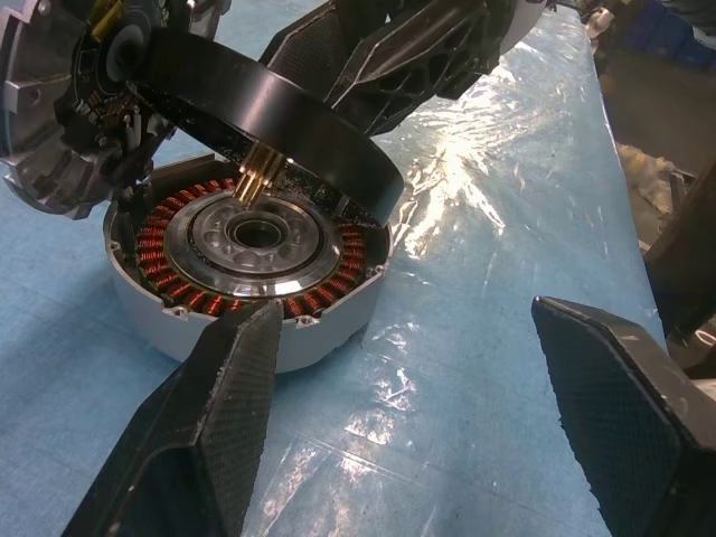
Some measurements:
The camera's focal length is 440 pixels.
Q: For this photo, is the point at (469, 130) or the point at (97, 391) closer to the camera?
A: The point at (97, 391) is closest.
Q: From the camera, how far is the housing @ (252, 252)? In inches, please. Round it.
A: Roughly 5 in from the viewpoint.
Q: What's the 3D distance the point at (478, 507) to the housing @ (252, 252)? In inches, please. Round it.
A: Somewhere around 4 in.
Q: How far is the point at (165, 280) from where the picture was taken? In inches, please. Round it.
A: Approximately 5 in.
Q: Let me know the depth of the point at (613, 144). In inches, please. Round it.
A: 13 in, roughly.
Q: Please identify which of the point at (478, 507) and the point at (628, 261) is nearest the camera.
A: Going with the point at (478, 507).
